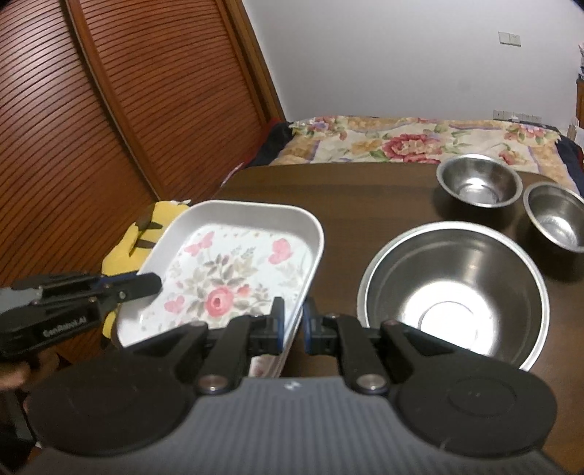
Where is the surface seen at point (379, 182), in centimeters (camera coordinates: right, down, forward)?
(13.9, -9.2, 41.4)

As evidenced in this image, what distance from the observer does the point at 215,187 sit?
42.37 inches

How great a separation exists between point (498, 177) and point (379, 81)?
178.9 centimetres

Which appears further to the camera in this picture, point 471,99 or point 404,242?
point 471,99

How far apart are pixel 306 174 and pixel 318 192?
0.236 ft

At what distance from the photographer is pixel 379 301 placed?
0.23 meters

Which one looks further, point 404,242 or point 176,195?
point 176,195

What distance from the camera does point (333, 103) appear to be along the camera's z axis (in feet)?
6.57

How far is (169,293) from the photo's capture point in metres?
0.19

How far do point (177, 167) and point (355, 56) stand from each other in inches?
61.98

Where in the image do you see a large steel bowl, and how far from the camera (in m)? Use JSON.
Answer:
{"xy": [453, 292], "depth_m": 0.234}

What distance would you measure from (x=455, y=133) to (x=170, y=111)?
3.845ft

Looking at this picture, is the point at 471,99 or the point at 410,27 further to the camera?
the point at 471,99

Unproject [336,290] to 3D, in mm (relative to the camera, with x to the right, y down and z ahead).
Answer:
(48, 56, 296)

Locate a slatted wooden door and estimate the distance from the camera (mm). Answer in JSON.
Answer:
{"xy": [110, 128], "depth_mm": 664}

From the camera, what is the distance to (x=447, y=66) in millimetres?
1349

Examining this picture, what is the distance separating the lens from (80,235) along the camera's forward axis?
632 millimetres

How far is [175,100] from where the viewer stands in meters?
0.83

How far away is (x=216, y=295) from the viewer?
18.1 cm
